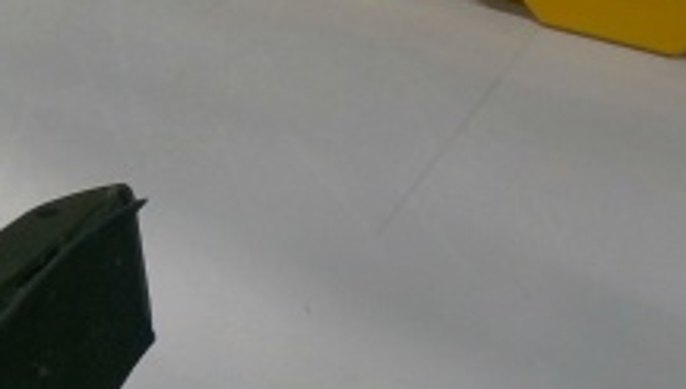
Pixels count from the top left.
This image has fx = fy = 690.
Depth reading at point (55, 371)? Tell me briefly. Estimated at 74 millimeters.
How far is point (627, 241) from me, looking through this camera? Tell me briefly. Estimated at 173 millimeters.
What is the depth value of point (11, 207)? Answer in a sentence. I'd estimate 207 millimeters.
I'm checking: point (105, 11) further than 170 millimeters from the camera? yes
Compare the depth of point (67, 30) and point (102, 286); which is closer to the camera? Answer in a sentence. Point (102, 286) is the nearer one.
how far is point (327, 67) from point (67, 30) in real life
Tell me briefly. Estimated: 106 millimeters.
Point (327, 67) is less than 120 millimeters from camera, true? no
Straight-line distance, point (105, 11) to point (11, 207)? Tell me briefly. Looks like 107 millimeters.
